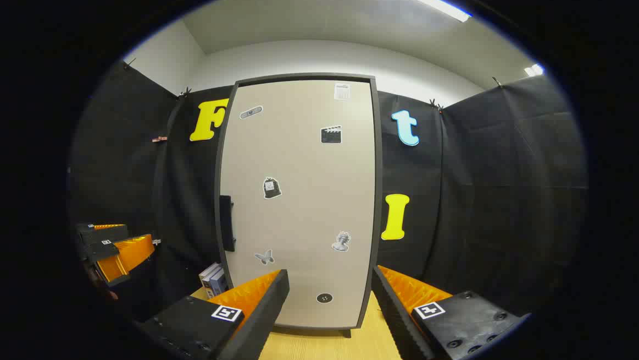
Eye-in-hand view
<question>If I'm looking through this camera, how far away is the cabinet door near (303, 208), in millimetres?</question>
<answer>332 millimetres or so.</answer>
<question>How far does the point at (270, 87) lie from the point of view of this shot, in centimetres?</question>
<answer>It's 35.5 centimetres away.</answer>
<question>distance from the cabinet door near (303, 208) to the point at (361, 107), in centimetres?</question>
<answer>approx 26.8 centimetres</answer>
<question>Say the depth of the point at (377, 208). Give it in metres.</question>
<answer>0.319 metres, roughly.</answer>
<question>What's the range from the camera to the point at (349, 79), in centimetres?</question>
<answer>Close to 35.2 centimetres.</answer>
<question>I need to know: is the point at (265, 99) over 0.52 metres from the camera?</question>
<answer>No</answer>
